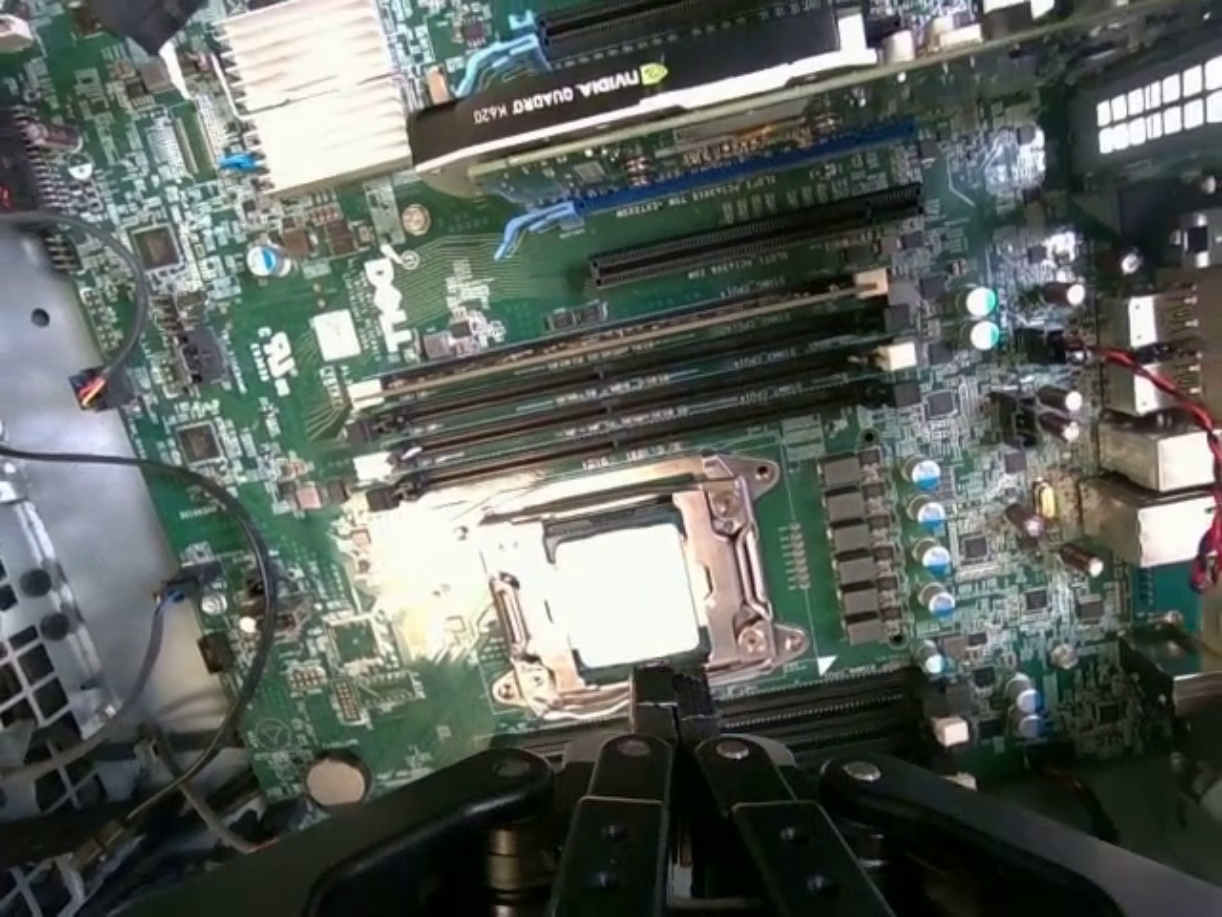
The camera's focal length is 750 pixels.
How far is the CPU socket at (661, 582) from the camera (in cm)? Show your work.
Physical size ≈ 8.3 cm
Edge pixels: (496, 610), (760, 566)
Size in the image = √((760 − 496)² + (610 − 566)²) = 268 px
Distance from the camera = focal length × physical size ÷ size in the image = 750 × 8.3 ÷ 268 = 23.2 cm
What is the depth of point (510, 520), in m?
0.23
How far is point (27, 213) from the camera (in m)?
0.20
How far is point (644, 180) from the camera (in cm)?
18.4
